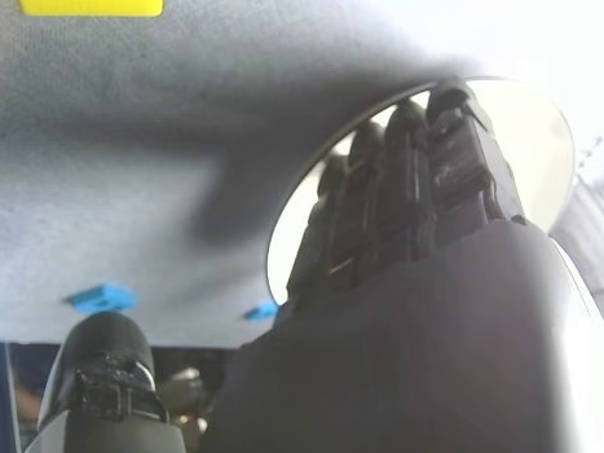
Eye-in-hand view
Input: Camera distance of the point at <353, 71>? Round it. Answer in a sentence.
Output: The camera is 17 centimeters from the point at <353, 71>.
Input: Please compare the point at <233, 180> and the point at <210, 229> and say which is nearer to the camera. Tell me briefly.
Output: Closer: the point at <233, 180>
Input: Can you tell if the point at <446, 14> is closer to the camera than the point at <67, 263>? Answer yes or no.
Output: Yes.
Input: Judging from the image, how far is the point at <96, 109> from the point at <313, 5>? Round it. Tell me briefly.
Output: Around 8 centimeters, point to point.
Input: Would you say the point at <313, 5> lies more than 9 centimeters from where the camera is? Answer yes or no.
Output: Yes.
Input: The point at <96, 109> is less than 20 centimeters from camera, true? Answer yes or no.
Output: Yes.
